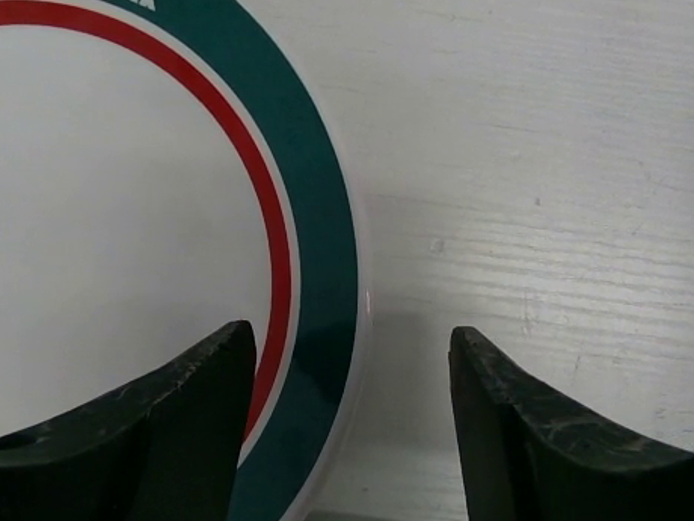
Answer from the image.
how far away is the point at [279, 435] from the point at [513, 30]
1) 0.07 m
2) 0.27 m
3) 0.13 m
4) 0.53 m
3
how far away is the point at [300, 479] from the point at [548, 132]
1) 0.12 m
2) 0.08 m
1
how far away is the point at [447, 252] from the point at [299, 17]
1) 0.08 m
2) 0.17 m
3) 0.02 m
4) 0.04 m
1
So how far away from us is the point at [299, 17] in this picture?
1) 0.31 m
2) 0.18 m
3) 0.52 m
2
